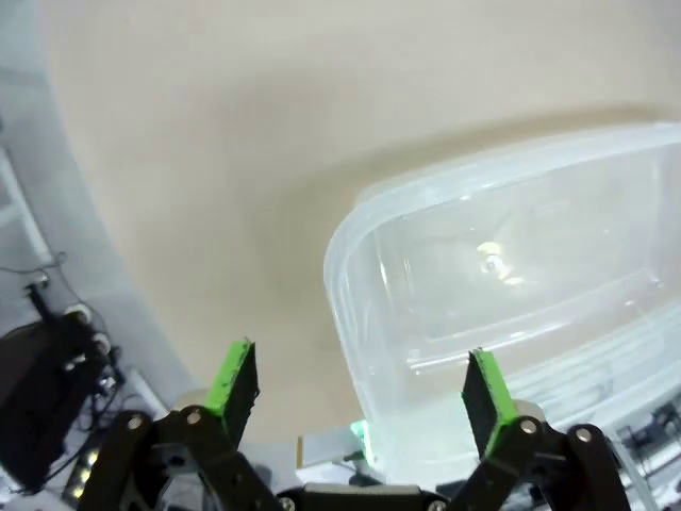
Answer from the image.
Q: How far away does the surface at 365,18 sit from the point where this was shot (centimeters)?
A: 20 cm
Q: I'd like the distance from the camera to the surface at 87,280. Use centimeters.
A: 121 cm
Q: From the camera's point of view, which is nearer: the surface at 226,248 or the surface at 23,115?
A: The surface at 226,248
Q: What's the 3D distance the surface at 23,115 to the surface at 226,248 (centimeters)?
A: 129 cm
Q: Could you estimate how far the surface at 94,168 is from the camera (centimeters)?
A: 23 cm
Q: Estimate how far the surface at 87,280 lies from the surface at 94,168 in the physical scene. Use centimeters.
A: 124 cm
